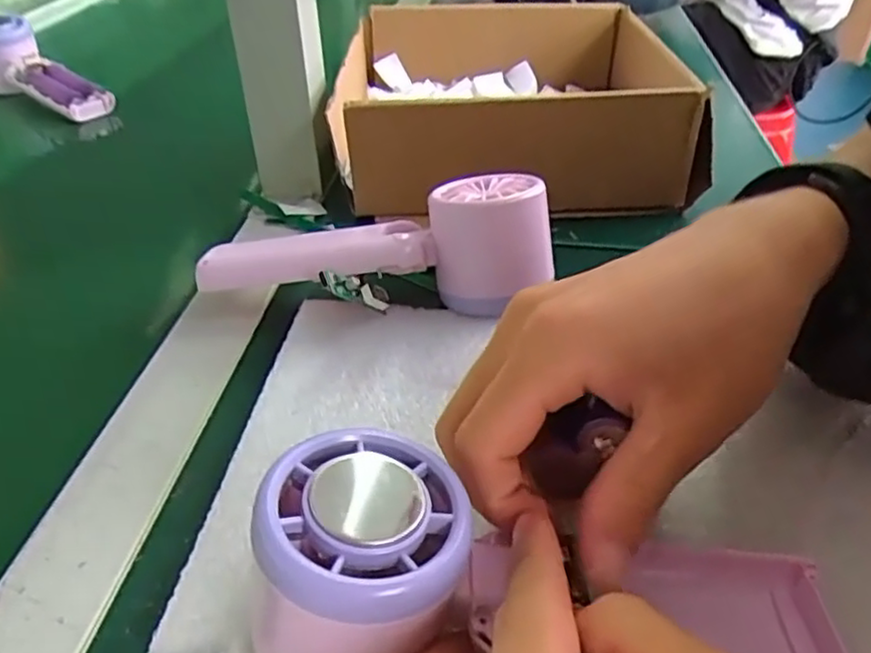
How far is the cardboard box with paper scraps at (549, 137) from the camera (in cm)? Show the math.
Opposite edges: (327, 109), (706, 109)
True size ≈ 26.0 cm
Size in the image = 706 − 327 = 379 px
Focal length ≈ 700 px
Depth = focal length × true size / size in the image = 700 × 26.0 / 379 = 48.0 cm
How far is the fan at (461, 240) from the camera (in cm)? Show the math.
Opposite edges: (196, 264), (553, 264)
True size ≈ 17.2 cm
Size in the image = 553 − 196 = 357 px
Depth = focal length × true size / size in the image = 700 × 17.2 / 357 = 33.7 cm
